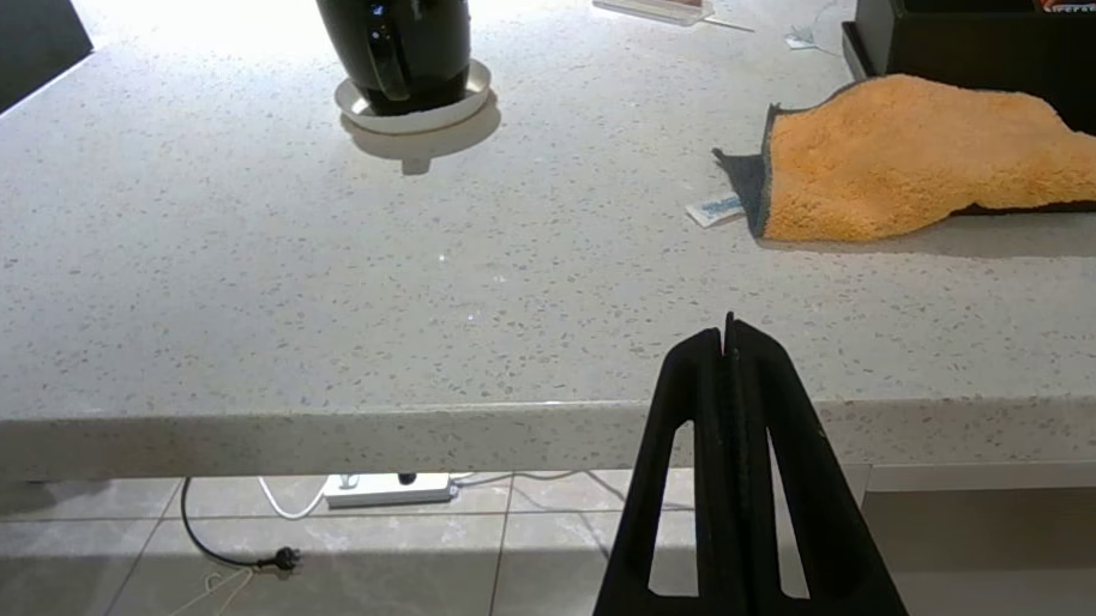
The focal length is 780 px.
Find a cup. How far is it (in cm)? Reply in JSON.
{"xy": [395, 24], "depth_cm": 44.5}
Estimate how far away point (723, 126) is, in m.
0.486
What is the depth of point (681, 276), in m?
0.371
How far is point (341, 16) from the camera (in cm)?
44.6
